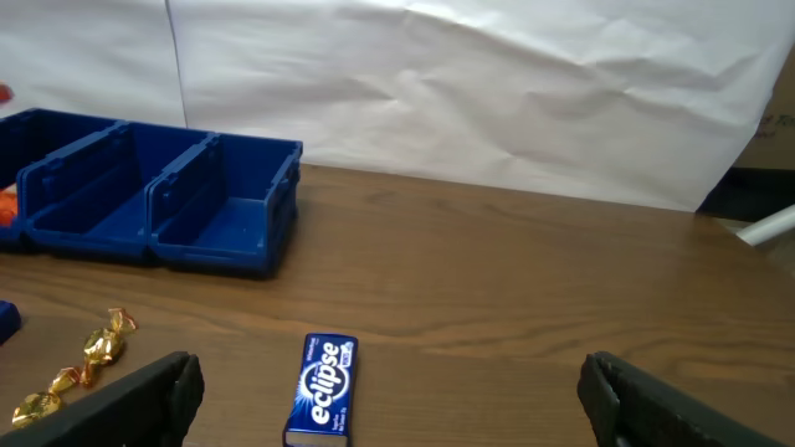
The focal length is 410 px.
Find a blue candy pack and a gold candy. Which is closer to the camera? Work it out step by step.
Blue candy pack: pixel (318, 422), depth ≈ 23.3 cm
Gold candy: pixel (103, 348), depth ≈ 27.0 cm
Depths: 23.3 < 27.0
Answer: blue candy pack
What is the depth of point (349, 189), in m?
0.559
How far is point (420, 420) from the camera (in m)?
0.272
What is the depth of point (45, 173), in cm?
33.4
